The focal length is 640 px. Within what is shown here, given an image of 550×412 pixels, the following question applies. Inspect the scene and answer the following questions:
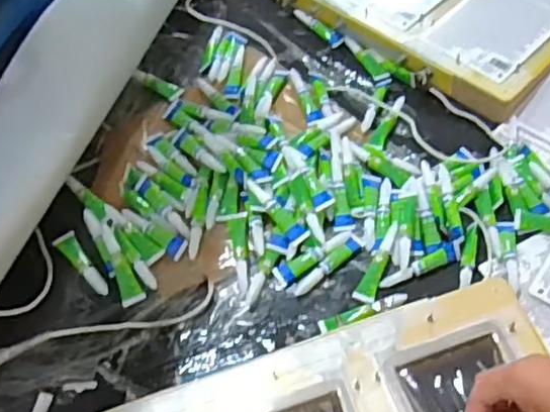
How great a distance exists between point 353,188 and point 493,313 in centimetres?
19.1

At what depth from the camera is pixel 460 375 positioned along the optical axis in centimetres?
48.4

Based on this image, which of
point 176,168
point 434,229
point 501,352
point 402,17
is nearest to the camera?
point 501,352

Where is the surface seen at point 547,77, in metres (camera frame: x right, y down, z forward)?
(0.302, -0.143, 0.669)

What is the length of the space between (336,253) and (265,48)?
0.993ft

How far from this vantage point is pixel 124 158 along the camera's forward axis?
0.697 m

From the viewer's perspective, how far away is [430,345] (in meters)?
0.500

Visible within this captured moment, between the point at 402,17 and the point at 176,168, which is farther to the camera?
the point at 402,17

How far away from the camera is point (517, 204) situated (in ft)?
1.963

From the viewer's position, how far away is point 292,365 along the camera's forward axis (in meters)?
0.506

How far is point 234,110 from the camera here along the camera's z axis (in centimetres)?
71.7

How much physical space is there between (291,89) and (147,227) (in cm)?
22.9

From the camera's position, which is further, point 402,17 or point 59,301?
point 402,17

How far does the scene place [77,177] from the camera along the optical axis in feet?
2.273

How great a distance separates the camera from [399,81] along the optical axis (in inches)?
28.56

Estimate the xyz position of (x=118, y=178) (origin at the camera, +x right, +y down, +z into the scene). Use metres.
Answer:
(-0.156, -0.029, 0.680)

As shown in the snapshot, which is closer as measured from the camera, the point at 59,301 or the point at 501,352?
the point at 501,352

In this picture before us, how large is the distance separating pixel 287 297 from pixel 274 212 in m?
0.082

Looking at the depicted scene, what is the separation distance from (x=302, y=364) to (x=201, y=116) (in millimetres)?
320

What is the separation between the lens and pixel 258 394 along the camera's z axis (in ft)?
1.631

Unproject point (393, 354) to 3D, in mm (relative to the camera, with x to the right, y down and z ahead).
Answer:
(96, 119, 500)

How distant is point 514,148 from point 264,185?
261 millimetres

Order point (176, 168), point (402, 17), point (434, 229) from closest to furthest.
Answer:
point (434, 229), point (176, 168), point (402, 17)
